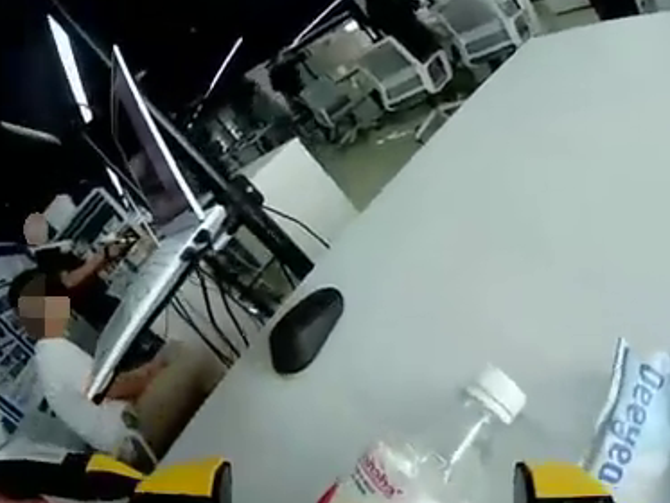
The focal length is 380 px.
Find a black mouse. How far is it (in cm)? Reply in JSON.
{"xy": [297, 338], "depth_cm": 35.3}
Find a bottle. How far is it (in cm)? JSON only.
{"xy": [412, 485], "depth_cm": 14.9}
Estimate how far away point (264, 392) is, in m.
0.371
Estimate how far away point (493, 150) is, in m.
0.425
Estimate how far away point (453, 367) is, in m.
0.249
